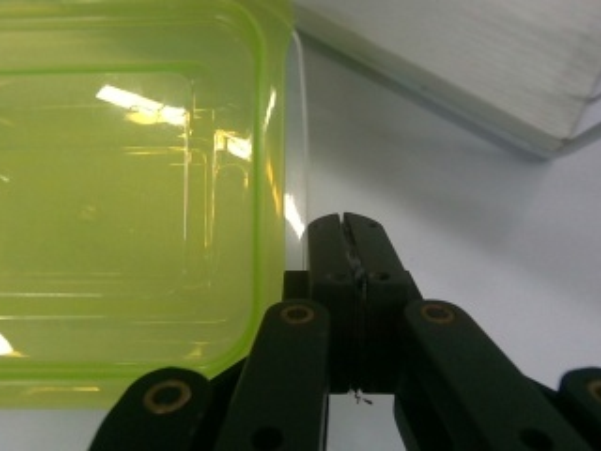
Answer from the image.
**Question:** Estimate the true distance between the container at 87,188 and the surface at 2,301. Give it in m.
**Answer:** 0.048

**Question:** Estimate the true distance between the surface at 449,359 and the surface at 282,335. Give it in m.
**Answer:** 0.026

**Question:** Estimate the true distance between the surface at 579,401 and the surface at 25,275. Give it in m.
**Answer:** 0.161

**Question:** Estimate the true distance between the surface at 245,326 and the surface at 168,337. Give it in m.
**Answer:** 0.026

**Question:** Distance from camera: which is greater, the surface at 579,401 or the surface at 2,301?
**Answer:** surface at 2,301

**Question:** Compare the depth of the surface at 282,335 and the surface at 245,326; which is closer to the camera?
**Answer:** surface at 282,335

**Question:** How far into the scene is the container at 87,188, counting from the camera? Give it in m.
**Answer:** 0.147

